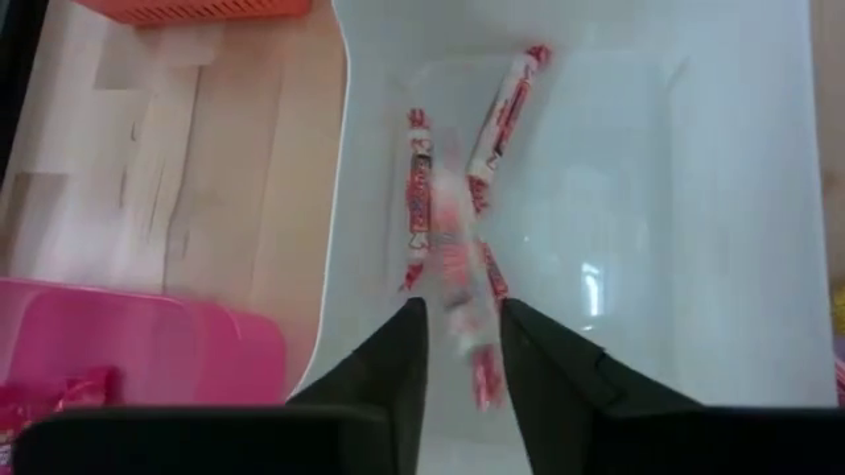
Input: From what the wrist cam shows, up or down to be dead-on the pink bin near (60,318)?
(a) down (b) up
Output: a
Input: what's the forward distance to the pink bin near (60,318) from the fingertips along the gripper's pointing direction
(a) 11.2 centimetres (b) 22.0 centimetres (c) 15.7 centimetres
Output: a
Input: Operator question: is the pink bin near (60,318) on the right of the gripper?
(a) No (b) Yes
Output: a
Input: How far must the end effector move forward until its tips are level with the white bin near (658,189)?
(a) 16.3 centimetres (b) 64.3 centimetres (c) 32.4 centimetres (d) 8.2 centimetres
Output: d
Input: What lateral offset do the fingertips have to make up to be aligned with the white bin near (658,189)?
(a) 8.9 centimetres to the left (b) 8.9 centimetres to the right
Output: b
Input: In the wrist camera, up or down from the end effector centerline, how far is the white bin near (658,189)? (in centimeters)
Output: 1.4 centimetres up
